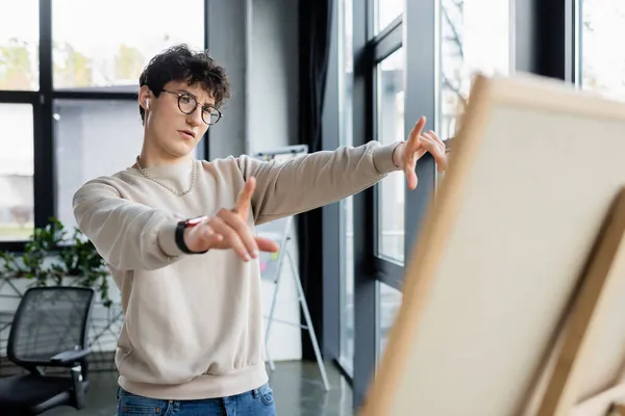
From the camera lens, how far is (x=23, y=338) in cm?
338

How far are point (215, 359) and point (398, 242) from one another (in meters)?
2.26

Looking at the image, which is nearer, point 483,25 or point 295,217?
point 483,25

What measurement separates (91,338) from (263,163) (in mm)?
4018

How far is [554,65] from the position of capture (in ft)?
5.62

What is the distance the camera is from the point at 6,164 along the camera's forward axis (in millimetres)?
5113

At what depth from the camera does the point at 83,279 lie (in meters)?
4.60

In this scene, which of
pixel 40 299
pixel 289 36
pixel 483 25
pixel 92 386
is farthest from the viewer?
pixel 289 36

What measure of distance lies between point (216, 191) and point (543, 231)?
0.86 m

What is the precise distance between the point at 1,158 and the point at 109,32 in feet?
4.75

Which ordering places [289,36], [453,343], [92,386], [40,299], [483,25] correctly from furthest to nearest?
[289,36]
[92,386]
[40,299]
[483,25]
[453,343]

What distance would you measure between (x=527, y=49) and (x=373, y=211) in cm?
200

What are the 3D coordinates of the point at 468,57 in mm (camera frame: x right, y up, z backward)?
(647, 626, -2443)

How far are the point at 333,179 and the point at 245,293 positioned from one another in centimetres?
32

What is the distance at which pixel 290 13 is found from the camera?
4.94 metres

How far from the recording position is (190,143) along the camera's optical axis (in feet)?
4.36

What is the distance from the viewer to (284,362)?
480 centimetres

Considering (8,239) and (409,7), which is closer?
(409,7)

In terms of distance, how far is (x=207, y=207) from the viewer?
131 centimetres

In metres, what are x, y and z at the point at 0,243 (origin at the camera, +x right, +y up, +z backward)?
(-2.65, -0.31, -5.00)

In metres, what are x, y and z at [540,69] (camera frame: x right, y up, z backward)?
(0.68, 0.42, -1.76)

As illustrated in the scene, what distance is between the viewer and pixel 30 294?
139 inches

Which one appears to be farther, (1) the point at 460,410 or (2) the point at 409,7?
(2) the point at 409,7
